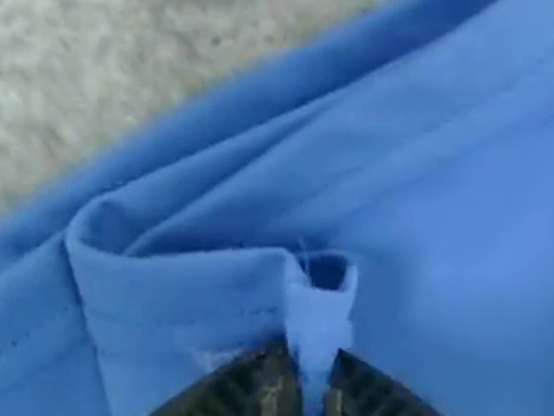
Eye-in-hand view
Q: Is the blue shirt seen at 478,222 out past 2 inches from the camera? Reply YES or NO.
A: YES
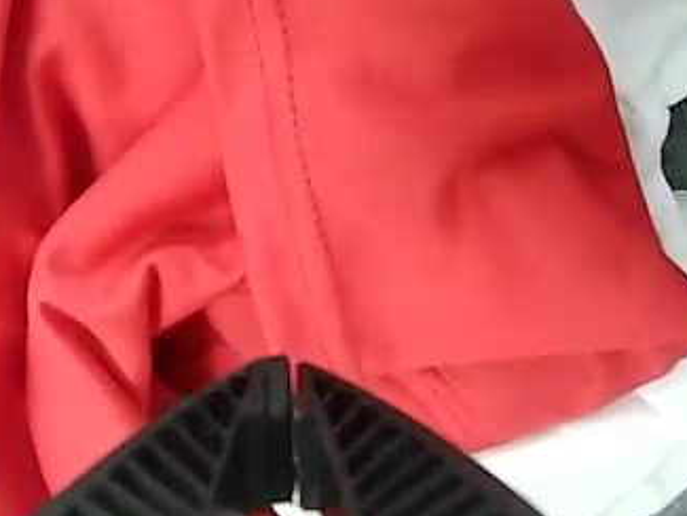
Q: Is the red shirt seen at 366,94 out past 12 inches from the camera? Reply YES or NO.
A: NO
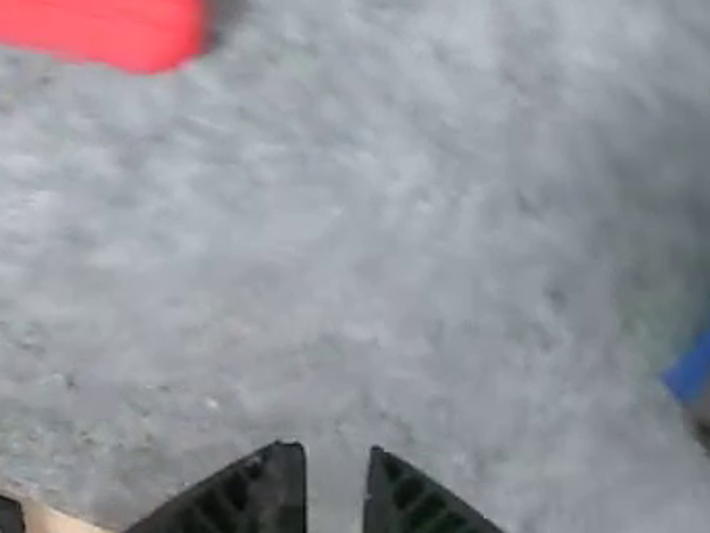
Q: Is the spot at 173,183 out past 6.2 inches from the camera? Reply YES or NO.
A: YES
